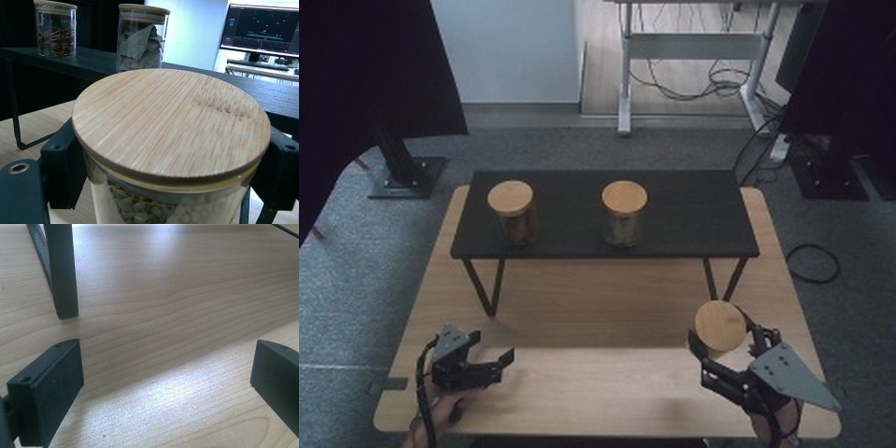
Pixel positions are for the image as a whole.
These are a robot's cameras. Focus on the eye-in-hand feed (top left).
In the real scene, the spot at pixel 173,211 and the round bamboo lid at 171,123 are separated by 2.6 cm, point to point.
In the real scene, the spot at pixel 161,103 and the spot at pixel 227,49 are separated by 189.9 cm, point to point.
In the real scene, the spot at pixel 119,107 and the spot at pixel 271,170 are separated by 5.9 cm, point to point.
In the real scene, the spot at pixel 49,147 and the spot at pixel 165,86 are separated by 5.3 cm, point to point.
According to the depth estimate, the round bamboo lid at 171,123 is 6.8 cm from the camera.
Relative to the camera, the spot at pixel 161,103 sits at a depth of 7.9 cm.
